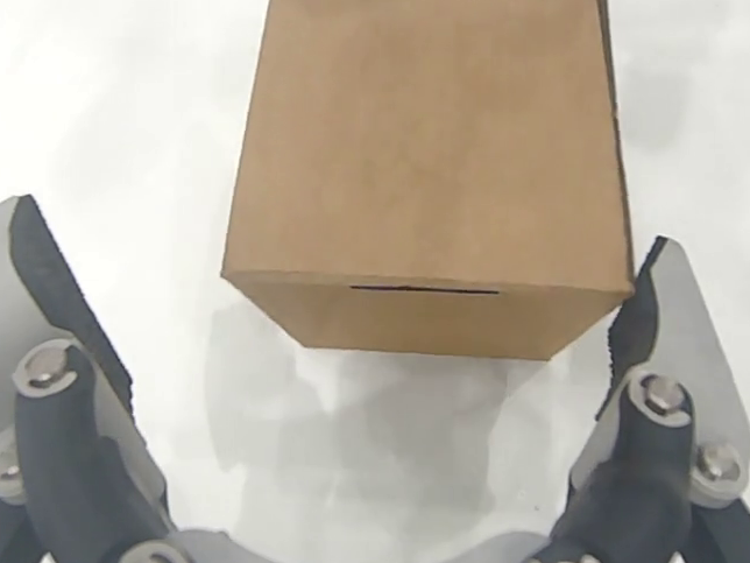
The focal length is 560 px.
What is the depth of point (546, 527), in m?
0.16
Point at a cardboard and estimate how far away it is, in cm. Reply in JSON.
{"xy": [430, 194], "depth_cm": 11.3}
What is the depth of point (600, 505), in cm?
6.8
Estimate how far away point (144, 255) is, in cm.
20.6
